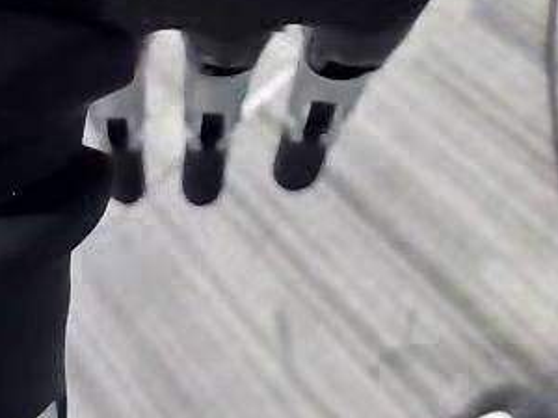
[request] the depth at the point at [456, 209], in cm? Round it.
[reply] 53 cm.
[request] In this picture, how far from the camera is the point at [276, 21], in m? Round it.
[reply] 0.10 m.
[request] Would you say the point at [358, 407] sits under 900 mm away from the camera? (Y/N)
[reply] Y.
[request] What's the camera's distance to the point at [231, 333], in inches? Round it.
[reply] 20 in.
